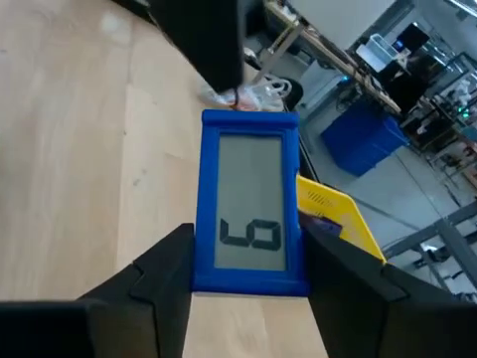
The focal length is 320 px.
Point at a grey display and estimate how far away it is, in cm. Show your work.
Pixel: (250, 228)
Edge pixels: (250, 136), (250, 268)
Size in the image = 268 - 136 = 132 px
Actual size ~ 4.5 cm
Distance = focal length * actual size / size in the image = 320 * 4.5 / 132 = 10.9 cm
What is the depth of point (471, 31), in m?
4.297
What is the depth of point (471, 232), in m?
2.515
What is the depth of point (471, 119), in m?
4.383
